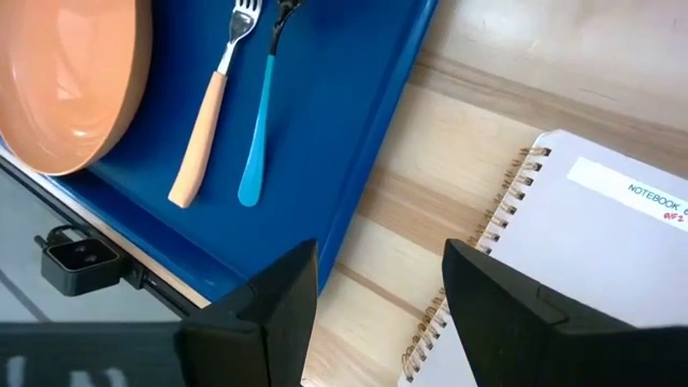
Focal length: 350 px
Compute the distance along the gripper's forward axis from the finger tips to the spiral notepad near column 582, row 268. ~6.7 cm
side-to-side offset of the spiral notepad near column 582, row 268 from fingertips right: 11.6 cm
